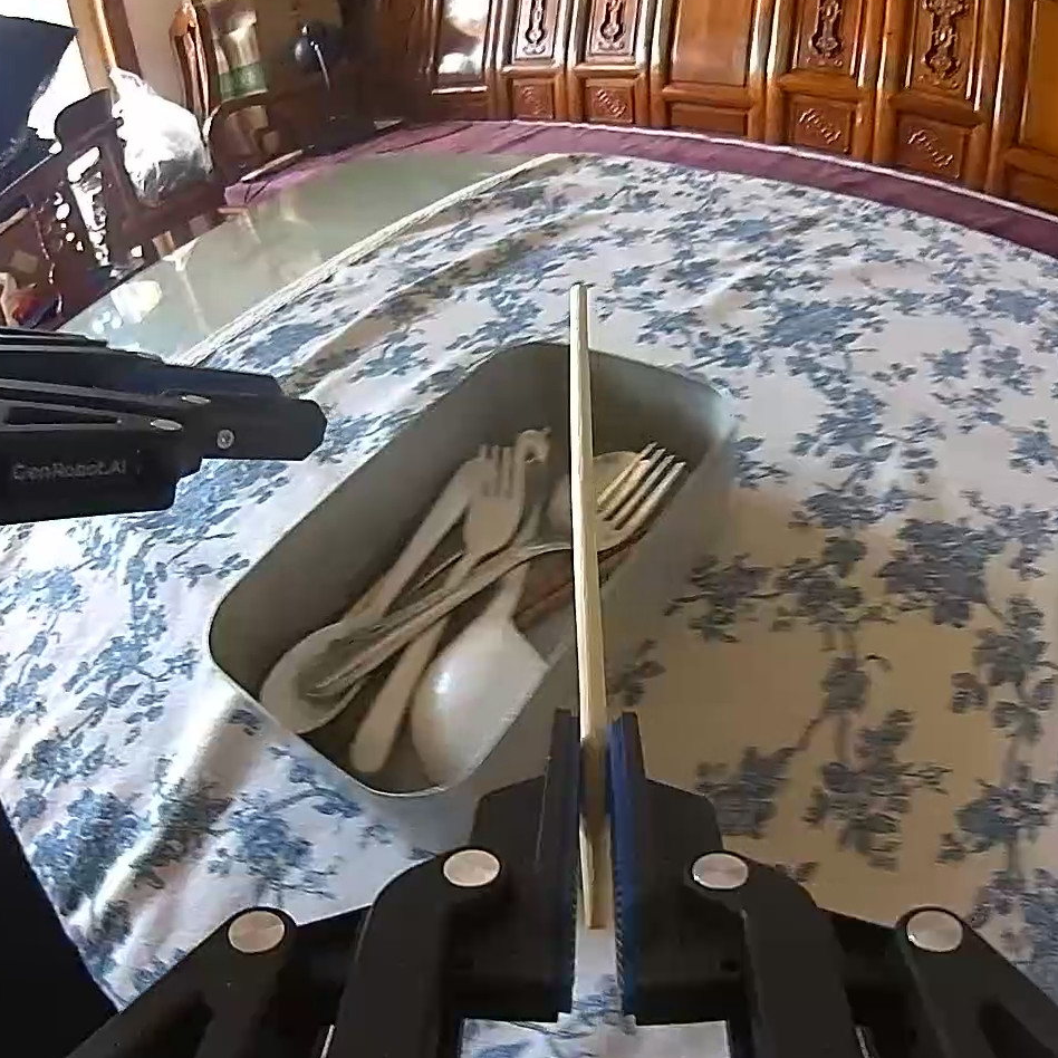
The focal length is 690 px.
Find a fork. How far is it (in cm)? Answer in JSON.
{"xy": [637, 494], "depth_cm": 29.1}
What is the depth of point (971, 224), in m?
0.830
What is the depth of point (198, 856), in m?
0.214
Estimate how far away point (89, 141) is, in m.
0.836
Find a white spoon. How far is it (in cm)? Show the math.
Position in the image: (475, 673)
Opposite edges: (420, 760), (520, 631)
Span in the image = √((520 − 420)² + (760 − 631)²) = 163 px
Physical span ≈ 5.8 cm
Distance = focal length × physical span / span in the image = 690 × 5.8 / 163 = 24.6 cm
